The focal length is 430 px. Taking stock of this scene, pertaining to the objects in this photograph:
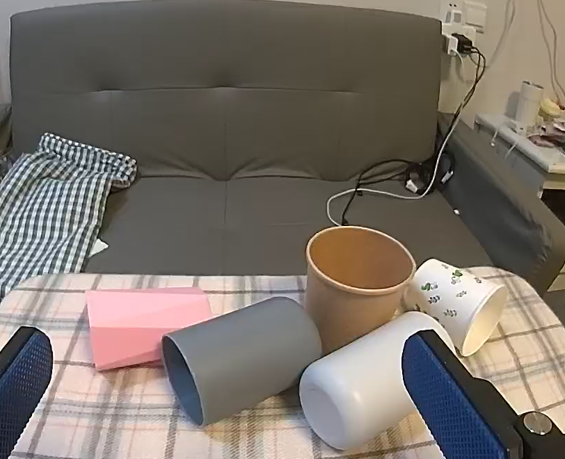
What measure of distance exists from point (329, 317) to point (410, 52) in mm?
940

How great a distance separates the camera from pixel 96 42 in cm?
92.3

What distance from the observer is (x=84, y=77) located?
3.116ft

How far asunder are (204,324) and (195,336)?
15mm

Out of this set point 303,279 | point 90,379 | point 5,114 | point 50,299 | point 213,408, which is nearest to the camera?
point 213,408

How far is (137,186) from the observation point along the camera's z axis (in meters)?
1.00

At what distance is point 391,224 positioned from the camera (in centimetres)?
95.5

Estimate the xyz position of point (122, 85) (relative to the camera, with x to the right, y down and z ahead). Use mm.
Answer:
(-393, -361, 972)

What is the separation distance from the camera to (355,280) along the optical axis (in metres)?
0.39

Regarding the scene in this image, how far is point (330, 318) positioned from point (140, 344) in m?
0.15

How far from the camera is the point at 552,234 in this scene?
2.385 feet

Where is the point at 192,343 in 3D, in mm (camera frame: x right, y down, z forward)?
(-57, 75, 268)

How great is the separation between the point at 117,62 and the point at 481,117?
1119mm

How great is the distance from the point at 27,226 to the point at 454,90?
48.05 inches

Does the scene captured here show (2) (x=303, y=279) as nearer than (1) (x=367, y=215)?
Yes

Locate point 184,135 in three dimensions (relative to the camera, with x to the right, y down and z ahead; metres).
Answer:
(-0.245, -0.236, 1.039)

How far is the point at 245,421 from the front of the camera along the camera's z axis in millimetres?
296

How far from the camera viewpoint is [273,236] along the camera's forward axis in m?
0.89

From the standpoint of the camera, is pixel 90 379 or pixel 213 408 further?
pixel 90 379

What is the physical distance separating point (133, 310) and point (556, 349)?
41.4 cm

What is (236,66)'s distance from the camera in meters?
1.00

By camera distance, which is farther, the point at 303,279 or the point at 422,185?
the point at 422,185

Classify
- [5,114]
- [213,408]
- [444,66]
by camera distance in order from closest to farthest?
[213,408]
[5,114]
[444,66]
